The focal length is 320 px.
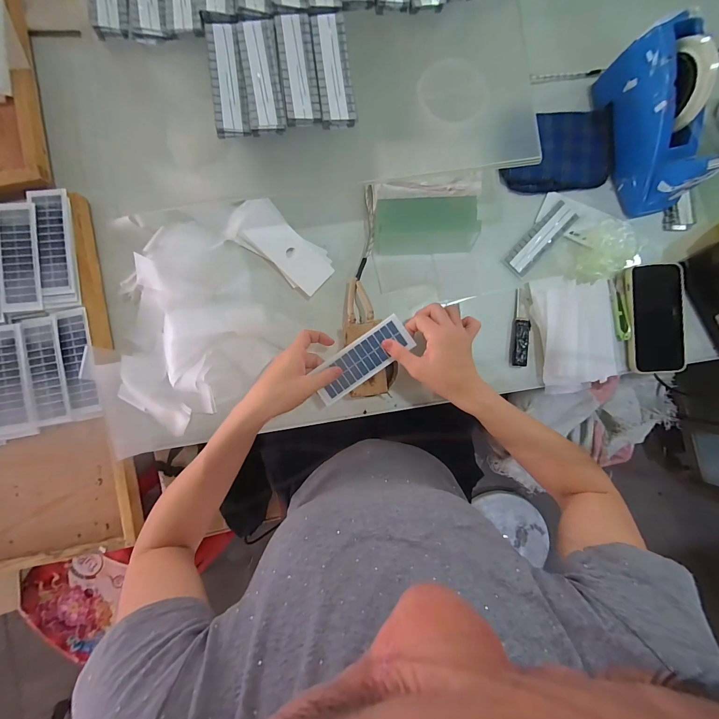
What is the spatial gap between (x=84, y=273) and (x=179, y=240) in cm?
14.4

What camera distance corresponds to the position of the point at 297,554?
0.269m

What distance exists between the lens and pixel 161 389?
43.8cm

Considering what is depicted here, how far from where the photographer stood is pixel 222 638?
0.722ft

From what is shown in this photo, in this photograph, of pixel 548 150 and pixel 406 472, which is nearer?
pixel 406 472

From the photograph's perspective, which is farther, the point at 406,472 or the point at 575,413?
the point at 575,413

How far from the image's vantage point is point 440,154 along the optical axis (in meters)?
0.420

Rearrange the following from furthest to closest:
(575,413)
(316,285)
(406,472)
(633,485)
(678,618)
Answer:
(633,485)
(575,413)
(316,285)
(406,472)
(678,618)

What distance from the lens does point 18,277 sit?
1.424 ft

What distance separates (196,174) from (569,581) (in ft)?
1.866

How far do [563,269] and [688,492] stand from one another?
4.690 feet

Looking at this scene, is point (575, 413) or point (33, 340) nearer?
point (33, 340)

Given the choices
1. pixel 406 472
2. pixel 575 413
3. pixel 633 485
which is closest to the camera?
pixel 406 472

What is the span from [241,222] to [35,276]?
282mm

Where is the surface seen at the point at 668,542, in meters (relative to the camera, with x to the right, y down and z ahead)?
(1.343, 0.796, 1.394)

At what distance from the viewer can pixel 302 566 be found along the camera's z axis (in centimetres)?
25.8

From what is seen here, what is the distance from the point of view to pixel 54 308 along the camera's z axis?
0.444 metres

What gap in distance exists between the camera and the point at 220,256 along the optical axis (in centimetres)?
45.3

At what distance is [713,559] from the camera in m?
1.236

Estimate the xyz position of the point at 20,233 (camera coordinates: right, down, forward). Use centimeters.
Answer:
(-46.1, -17.1, 43.6)

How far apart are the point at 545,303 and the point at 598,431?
2.376 feet

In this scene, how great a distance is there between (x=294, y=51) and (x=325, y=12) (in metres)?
0.061

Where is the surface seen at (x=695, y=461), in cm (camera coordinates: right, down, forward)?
(129.2, 39.1, 123.1)
